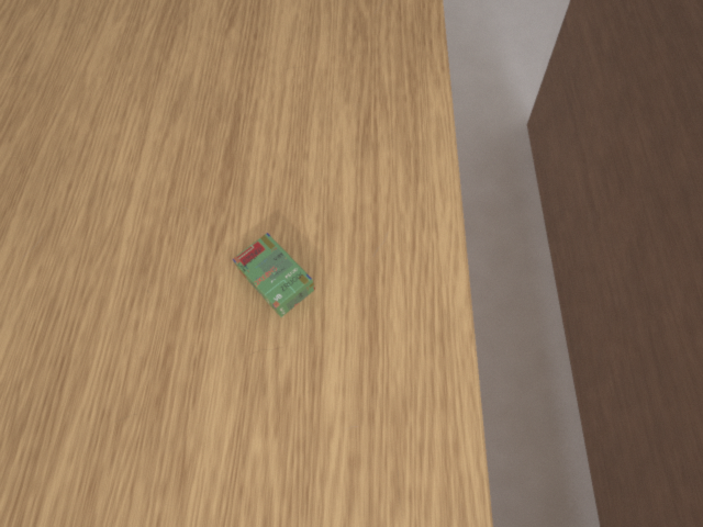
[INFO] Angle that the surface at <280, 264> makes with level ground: 0 degrees
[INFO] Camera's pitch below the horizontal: 62 degrees
